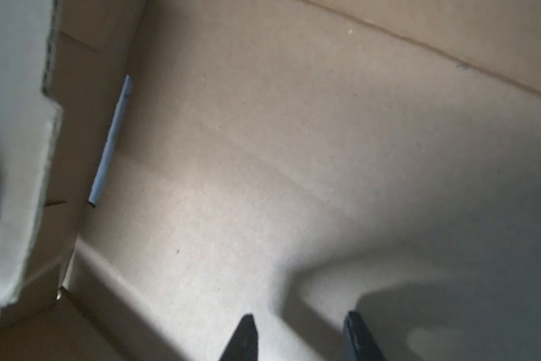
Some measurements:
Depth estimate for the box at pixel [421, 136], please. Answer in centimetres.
about 8.6 cm
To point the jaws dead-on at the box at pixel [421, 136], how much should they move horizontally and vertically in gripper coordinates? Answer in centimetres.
right: 3.6 cm / up: 5.2 cm
